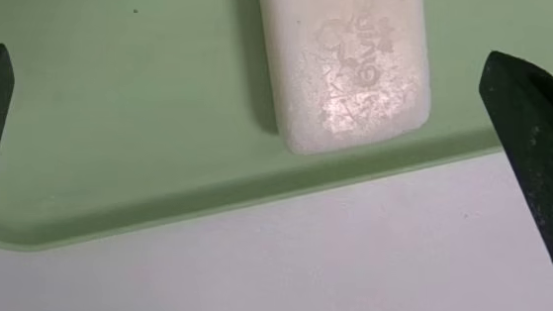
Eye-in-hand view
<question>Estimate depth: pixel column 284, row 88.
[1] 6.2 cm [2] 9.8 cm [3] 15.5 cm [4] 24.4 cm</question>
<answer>[4] 24.4 cm</answer>
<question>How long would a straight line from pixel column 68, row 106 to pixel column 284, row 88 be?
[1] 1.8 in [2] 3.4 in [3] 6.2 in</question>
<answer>[2] 3.4 in</answer>
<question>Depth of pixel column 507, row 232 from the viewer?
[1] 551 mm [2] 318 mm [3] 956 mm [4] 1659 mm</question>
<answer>[2] 318 mm</answer>
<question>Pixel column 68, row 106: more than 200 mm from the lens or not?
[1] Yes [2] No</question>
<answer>[1] Yes</answer>
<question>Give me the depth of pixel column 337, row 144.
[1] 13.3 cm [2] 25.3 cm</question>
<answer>[2] 25.3 cm</answer>
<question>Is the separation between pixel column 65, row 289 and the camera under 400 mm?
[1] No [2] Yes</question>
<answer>[2] Yes</answer>
